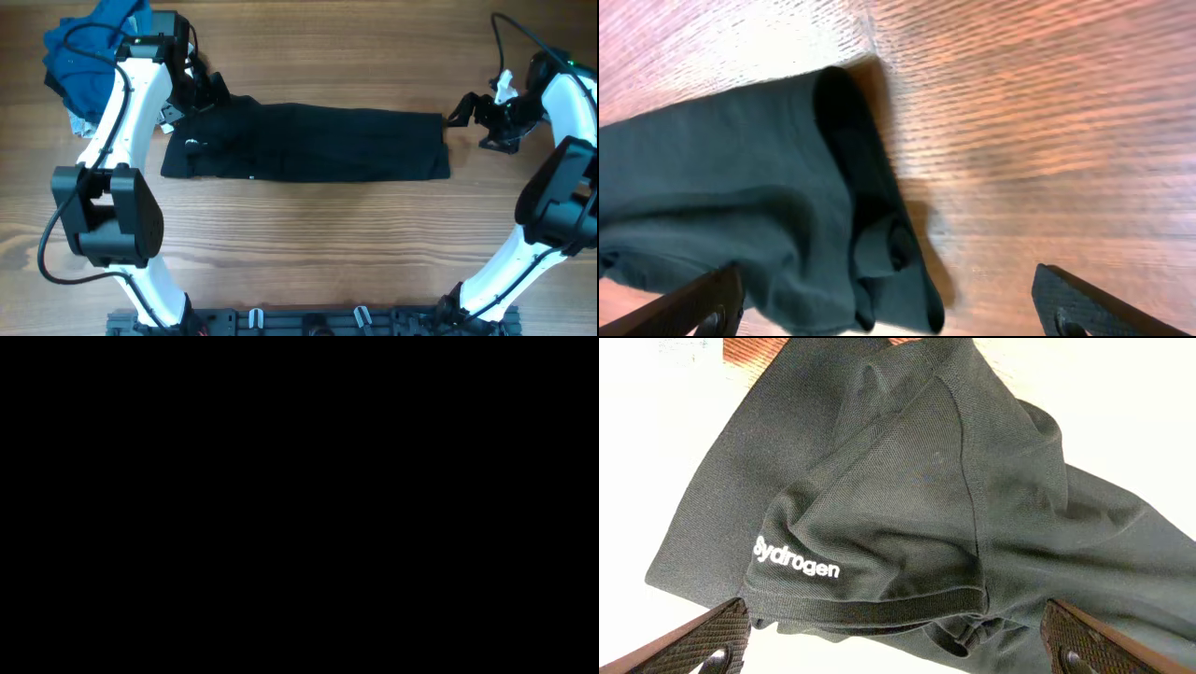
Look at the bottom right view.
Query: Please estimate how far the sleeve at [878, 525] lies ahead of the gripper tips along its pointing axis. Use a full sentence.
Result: To be level with the sleeve at [878, 525], the gripper must still advance 9.8 cm.
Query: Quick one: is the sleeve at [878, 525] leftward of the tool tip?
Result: Yes.
